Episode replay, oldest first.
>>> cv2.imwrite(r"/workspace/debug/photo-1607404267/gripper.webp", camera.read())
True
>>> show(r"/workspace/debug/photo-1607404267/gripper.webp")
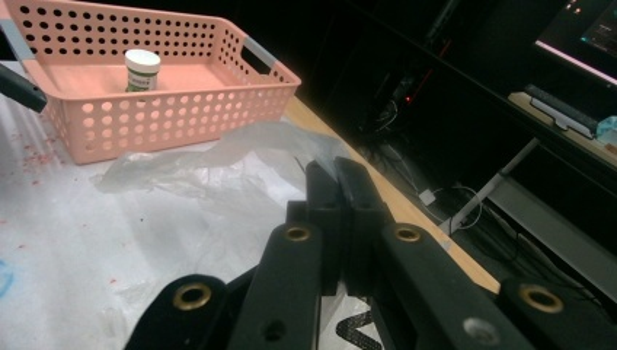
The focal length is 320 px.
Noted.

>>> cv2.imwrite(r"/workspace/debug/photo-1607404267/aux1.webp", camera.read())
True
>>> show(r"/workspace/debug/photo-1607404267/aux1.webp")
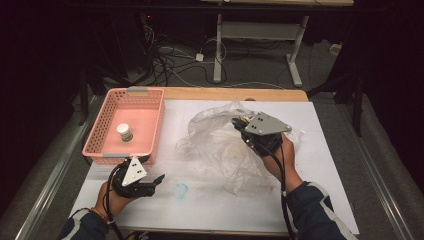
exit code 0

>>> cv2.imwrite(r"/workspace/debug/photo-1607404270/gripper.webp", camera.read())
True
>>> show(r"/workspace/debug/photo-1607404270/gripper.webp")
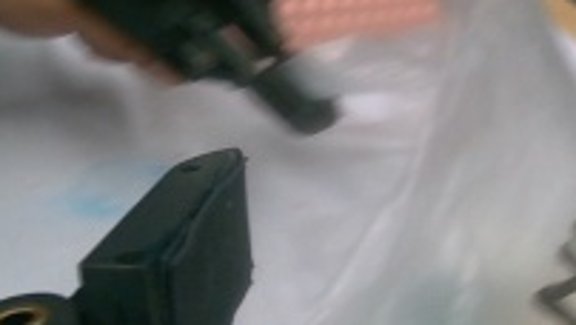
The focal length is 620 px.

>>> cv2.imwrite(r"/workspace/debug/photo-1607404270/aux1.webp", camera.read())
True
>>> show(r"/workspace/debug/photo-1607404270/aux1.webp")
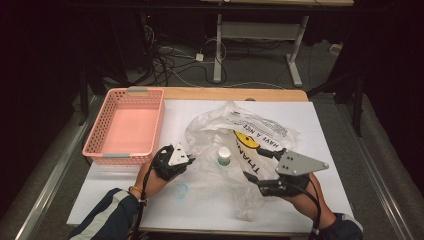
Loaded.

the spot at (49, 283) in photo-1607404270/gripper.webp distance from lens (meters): 0.28
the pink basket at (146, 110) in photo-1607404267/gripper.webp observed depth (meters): 0.31
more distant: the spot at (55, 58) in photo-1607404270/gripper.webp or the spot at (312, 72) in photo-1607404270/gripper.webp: spot at (55, 58) in photo-1607404270/gripper.webp
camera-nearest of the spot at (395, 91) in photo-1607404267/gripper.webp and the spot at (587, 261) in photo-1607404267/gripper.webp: spot at (587, 261) in photo-1607404267/gripper.webp
